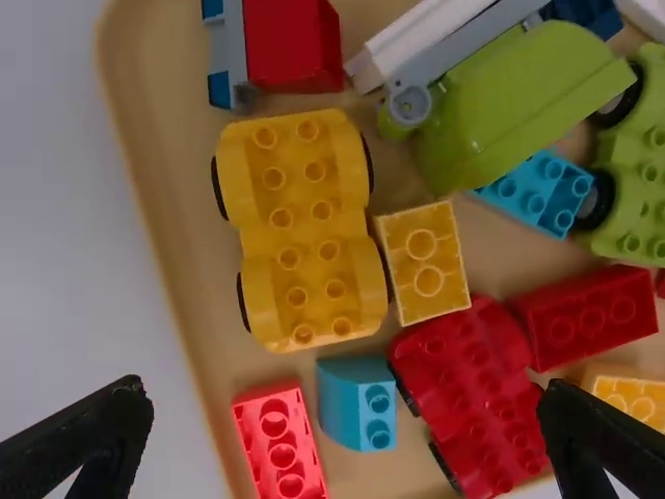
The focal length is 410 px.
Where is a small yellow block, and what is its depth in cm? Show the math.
Position in the image: (423, 265)
Endpoints: (411, 209), (439, 315)
Size in the image = sqrt((439 - 411)^2 + (315 - 209)^2) = 110 px
True size ≈ 4.7 cm
Depth = focal length * true size / size in the image = 410 * 4.7 / 110 = 17.5 cm
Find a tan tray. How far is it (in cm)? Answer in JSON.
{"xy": [213, 344], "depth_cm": 18.6}
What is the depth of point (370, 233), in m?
0.185
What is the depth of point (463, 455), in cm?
18.3
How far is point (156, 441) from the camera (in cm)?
19.1
